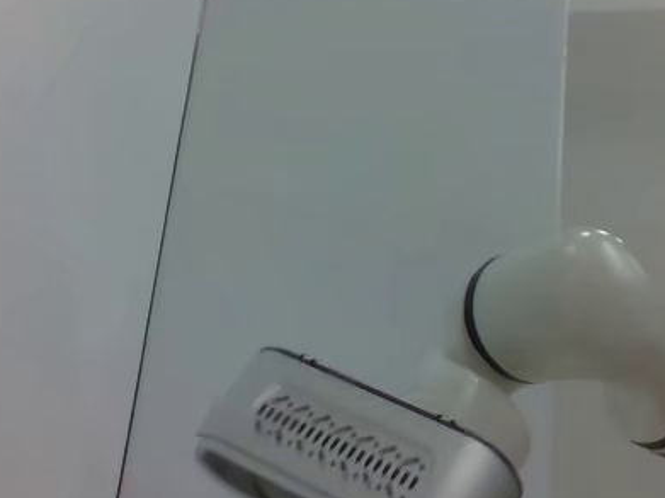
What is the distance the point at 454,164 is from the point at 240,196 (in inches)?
8.66

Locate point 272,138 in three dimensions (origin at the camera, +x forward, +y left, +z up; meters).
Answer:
(1.068, 0.062, 0.115)

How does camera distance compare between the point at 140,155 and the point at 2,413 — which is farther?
the point at 140,155

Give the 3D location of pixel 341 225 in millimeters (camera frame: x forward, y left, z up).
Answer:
(1034, -9, 24)

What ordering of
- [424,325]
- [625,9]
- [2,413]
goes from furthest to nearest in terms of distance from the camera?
[625,9], [424,325], [2,413]

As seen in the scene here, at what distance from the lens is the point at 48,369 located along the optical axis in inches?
34.07

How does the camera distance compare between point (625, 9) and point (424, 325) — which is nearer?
point (424, 325)

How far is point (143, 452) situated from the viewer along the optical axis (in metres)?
1.006

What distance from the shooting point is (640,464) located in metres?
1.833

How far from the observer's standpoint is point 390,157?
1.046 metres

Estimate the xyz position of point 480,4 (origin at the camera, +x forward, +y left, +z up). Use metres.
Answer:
(1.079, -0.155, 0.257)

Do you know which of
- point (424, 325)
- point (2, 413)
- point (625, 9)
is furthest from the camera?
point (625, 9)

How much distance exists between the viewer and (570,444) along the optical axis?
6.183ft

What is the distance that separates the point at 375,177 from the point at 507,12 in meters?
0.225

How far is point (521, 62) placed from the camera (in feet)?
3.462

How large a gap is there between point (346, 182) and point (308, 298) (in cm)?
12.4

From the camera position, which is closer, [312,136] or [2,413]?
[2,413]

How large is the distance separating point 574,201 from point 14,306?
1394 mm

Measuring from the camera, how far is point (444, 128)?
104.6 centimetres

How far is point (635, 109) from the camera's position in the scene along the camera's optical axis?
200.7cm

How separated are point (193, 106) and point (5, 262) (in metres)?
0.349

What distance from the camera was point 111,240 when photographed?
955 mm

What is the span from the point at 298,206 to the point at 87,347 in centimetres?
25.5
